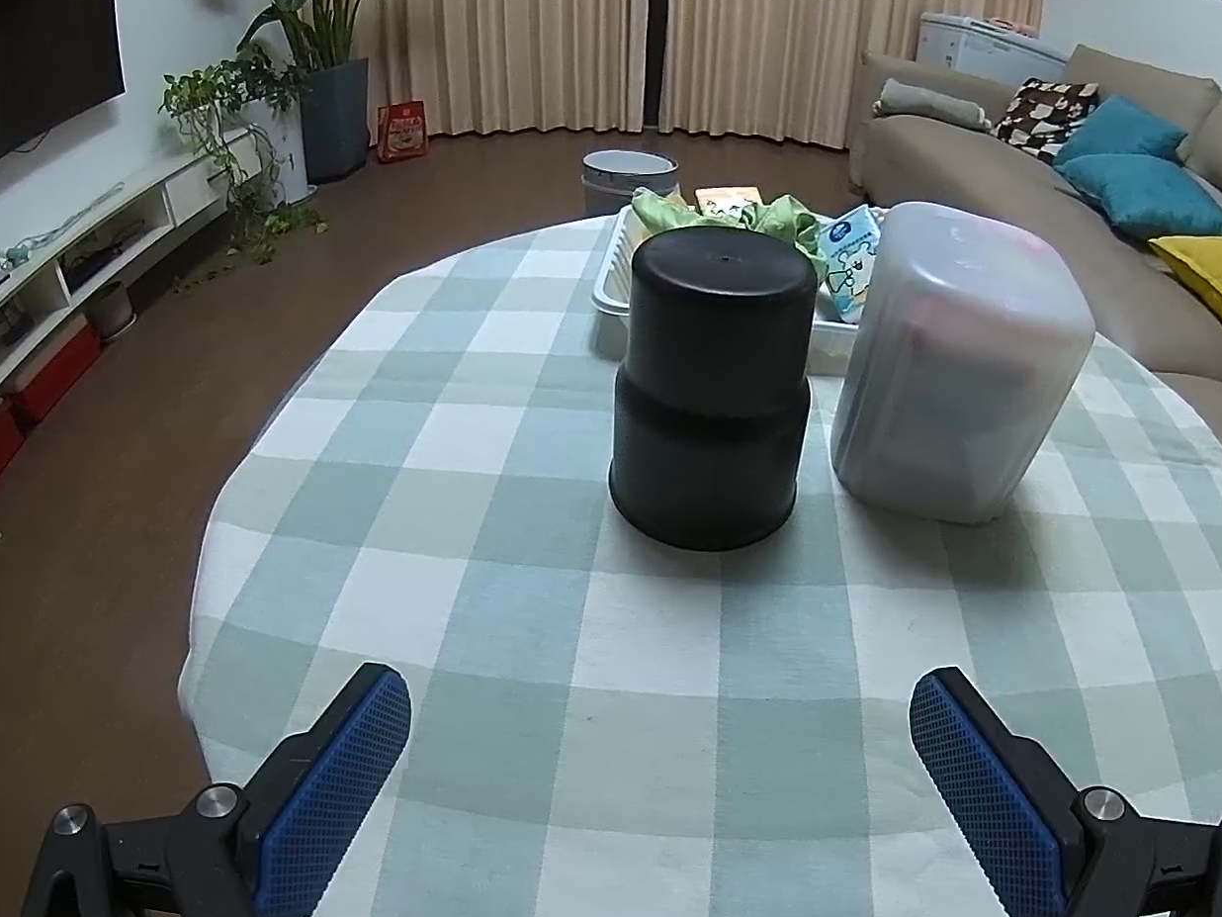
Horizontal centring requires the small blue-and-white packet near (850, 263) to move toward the left.
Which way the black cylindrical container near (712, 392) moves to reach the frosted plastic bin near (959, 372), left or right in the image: right.
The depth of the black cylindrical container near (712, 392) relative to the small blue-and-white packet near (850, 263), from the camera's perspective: closer.
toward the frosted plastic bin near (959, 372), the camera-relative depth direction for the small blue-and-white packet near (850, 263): closer
